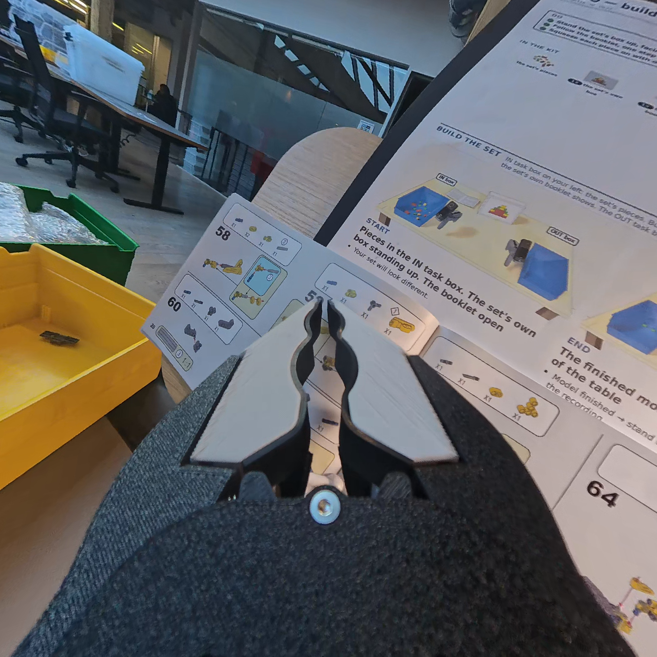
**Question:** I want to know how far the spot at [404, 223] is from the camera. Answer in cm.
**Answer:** 17.4 cm

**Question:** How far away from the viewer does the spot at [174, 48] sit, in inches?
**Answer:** 188.5 in

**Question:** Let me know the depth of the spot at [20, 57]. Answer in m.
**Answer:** 2.986 m

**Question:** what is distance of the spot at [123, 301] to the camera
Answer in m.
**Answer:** 0.351 m

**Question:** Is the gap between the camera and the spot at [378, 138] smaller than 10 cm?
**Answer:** No

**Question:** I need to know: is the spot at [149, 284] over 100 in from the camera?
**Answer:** No

